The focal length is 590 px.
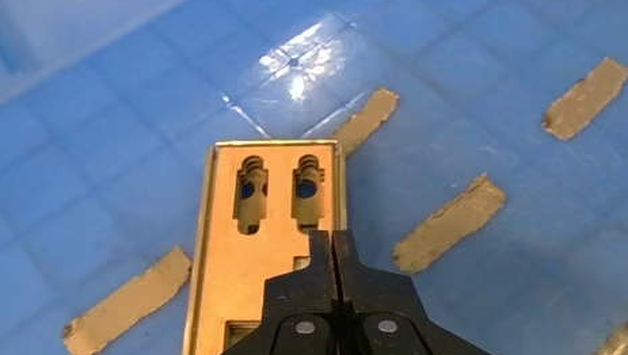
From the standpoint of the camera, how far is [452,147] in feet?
0.694

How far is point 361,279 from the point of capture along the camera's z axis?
0.455ft

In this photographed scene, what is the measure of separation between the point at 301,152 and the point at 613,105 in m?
0.117

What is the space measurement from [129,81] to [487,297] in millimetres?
156

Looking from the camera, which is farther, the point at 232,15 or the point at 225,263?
the point at 232,15

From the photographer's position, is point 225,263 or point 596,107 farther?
point 596,107

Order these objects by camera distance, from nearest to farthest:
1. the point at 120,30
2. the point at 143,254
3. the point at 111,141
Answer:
the point at 143,254, the point at 111,141, the point at 120,30

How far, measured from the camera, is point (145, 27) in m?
0.251

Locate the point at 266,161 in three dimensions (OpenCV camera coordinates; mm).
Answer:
(-16, -5, 193)

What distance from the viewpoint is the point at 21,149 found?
0.710ft

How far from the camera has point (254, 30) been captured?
0.814ft

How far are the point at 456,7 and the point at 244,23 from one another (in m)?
0.087

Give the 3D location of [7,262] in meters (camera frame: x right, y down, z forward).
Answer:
(-0.102, 0.028, 0.190)

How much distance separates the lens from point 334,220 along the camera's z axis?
18.1 centimetres

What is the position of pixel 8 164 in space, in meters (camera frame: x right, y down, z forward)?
(-0.112, -0.005, 0.213)

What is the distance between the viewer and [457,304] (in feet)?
0.582

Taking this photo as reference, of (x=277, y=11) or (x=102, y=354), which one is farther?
(x=277, y=11)

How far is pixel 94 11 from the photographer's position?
9.35 inches

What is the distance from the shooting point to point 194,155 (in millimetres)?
212

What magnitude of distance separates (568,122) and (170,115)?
145 mm

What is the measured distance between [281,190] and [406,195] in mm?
44

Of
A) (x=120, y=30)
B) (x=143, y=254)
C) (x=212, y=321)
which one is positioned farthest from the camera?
(x=120, y=30)

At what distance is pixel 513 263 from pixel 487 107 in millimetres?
64
